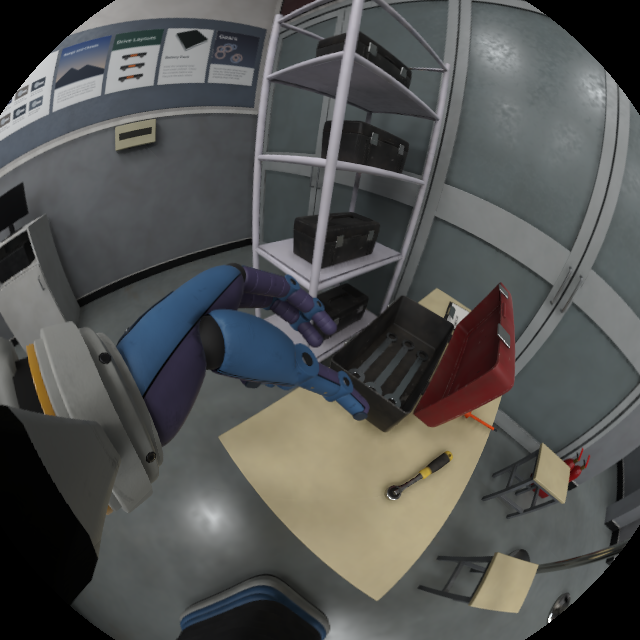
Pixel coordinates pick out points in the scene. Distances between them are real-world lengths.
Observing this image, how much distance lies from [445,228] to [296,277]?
0.94 m

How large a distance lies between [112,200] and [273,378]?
2.60 m

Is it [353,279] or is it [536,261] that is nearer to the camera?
[536,261]

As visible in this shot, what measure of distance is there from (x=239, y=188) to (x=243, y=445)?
2.72 meters

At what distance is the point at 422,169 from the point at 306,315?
1.39 meters

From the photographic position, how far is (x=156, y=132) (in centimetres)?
123.9

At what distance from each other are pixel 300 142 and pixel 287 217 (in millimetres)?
788

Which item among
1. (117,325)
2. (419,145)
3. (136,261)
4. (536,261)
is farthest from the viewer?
(136,261)

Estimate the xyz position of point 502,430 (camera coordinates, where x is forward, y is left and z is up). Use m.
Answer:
(1.189, -1.368, -0.829)

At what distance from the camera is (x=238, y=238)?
2693 millimetres

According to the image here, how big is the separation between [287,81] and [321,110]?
3.253ft

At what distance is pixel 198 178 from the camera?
1.87m

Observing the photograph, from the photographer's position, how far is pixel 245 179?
225.5 cm

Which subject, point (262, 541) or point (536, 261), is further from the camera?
point (536, 261)

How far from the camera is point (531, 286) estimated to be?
2.798 ft

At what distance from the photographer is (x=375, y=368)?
2.083 ft

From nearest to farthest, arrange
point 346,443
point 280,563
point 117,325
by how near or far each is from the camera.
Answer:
point 346,443, point 280,563, point 117,325

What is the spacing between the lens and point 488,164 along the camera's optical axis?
0.77 meters

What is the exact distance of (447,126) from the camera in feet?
2.62

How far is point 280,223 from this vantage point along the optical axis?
229.1 centimetres

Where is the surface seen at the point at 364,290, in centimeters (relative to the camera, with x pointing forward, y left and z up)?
(181.2, -35.9, 23.8)

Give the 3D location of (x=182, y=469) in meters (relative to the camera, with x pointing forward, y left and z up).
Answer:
(0.852, 0.708, -0.769)

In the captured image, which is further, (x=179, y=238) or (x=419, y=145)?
(x=179, y=238)
